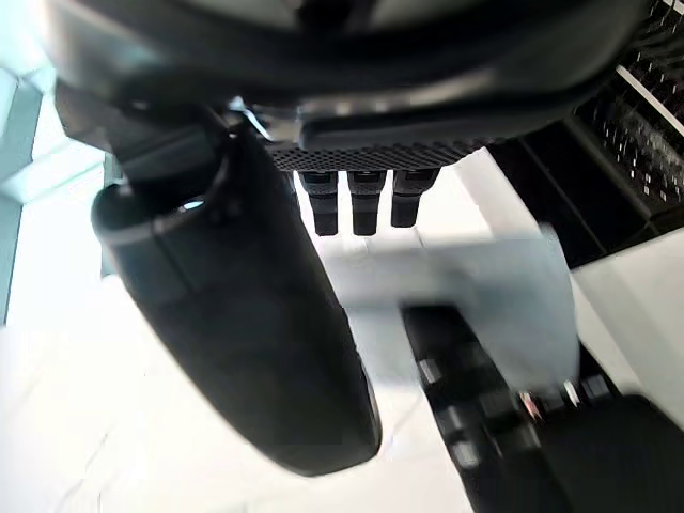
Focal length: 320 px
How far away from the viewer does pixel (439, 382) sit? Judging by eye, pixel (439, 382) is 16.4 cm from the camera.
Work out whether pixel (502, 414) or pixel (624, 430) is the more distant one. In terms of distance to the camera, between pixel (502, 414) and pixel (624, 430) the larger belongs to pixel (624, 430).
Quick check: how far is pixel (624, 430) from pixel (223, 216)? The straight-line distance between pixel (624, 430) and pixel (223, 216) is 23.6 cm.
